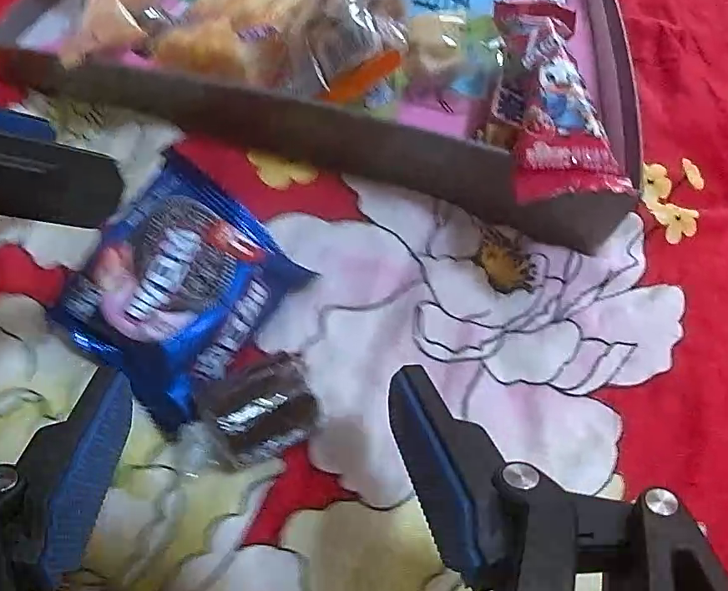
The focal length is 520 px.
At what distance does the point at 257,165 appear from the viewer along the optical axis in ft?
0.614

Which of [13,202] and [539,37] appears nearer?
[13,202]

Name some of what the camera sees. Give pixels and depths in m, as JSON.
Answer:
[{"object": "red packet", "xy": [554, 109], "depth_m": 0.153}, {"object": "small dark wrapped snack", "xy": [260, 406], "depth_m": 0.134}, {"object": "tray", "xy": [312, 134], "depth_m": 0.178}]

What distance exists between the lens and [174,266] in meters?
0.149

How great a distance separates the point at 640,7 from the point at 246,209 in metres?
0.294

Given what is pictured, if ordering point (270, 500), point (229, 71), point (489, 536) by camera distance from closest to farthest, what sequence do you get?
point (489, 536)
point (270, 500)
point (229, 71)

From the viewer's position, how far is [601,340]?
0.167 m

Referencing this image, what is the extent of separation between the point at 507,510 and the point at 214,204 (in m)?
0.129

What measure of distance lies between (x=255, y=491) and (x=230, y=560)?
2.2 centimetres

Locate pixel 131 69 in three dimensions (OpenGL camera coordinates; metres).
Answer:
(-0.088, 0.088, -0.171)

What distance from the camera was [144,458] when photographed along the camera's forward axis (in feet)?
0.451

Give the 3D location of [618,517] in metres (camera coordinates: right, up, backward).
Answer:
(0.047, -0.040, -0.078)

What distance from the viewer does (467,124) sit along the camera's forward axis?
0.678ft

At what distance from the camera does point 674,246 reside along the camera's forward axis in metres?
0.190

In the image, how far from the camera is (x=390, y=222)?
0.185m

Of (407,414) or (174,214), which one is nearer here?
(407,414)

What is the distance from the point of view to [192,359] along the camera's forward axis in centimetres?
14.3

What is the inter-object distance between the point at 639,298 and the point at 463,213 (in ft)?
0.254
